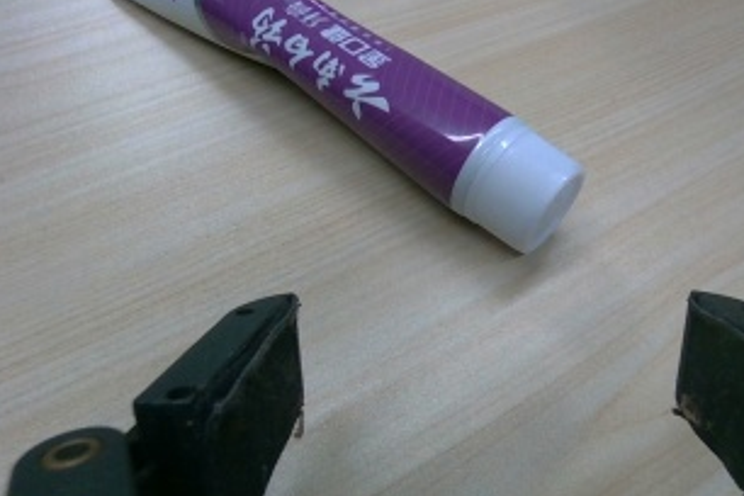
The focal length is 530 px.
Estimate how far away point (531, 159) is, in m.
0.129
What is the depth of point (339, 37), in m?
0.146
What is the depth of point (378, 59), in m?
0.141
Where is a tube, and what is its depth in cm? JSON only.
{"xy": [465, 149], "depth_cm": 13.1}
